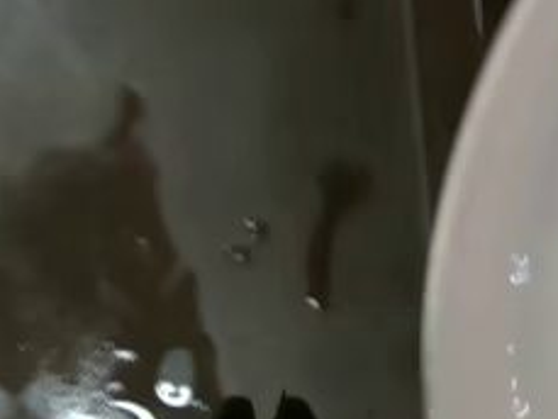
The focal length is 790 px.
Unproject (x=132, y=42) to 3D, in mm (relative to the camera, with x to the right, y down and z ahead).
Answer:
(-27, -31, 143)

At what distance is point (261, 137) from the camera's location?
0.470 feet

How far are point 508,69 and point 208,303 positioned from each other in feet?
0.246

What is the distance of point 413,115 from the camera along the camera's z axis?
13.5 centimetres

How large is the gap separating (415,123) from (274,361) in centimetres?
5.6

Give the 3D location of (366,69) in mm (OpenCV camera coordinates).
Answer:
(15, -24, 134)

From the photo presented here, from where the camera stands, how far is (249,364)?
0.524 feet

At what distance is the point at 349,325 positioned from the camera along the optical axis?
0.152m

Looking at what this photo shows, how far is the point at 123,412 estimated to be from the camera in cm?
17.1

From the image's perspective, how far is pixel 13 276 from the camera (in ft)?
0.546

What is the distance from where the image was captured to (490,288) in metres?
0.129

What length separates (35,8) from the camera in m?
0.145

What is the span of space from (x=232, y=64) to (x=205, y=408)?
0.072m

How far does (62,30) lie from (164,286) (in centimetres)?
5.3

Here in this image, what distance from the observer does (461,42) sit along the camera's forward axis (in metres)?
0.129

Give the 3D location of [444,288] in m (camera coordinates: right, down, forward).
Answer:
(0.026, 0.012, 0.126)

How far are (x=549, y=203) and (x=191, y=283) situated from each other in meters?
0.069

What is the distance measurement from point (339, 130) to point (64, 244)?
0.203 ft
